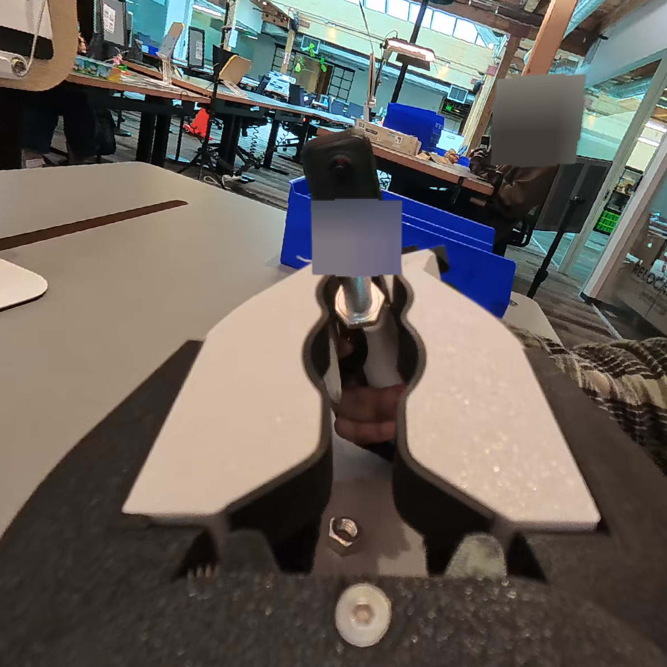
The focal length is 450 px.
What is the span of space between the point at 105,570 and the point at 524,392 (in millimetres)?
70

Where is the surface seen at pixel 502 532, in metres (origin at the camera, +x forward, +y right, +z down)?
(0.063, 0.024, 0.027)

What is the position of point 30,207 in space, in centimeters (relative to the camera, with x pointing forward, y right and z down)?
(51.2, -32.4, -13.9)

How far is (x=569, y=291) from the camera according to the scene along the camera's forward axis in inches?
169.96

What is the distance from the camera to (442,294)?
0.109 m

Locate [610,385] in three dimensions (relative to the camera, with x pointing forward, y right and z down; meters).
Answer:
(0.369, 0.236, 0.043)

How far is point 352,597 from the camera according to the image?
5.4 centimetres

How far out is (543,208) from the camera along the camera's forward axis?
1.734 metres

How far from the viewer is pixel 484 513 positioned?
6.4 centimetres

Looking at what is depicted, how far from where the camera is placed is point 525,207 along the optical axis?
205.8cm

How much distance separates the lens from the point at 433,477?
6.9 cm

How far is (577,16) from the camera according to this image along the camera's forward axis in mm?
4363

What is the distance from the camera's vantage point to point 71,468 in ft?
0.241
